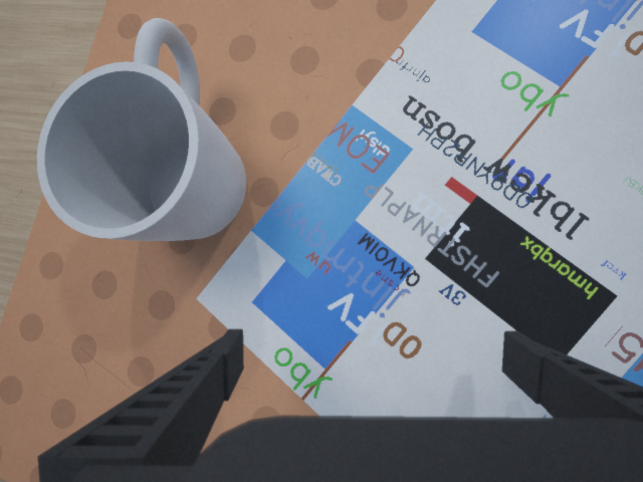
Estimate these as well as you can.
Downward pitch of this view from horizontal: 79 degrees
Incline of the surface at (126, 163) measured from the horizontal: 84 degrees
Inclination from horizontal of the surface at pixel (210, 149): 88 degrees
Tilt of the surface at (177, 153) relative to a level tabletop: 0 degrees
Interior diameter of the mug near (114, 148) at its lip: 0.066 meters
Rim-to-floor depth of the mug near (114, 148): 0.062 meters
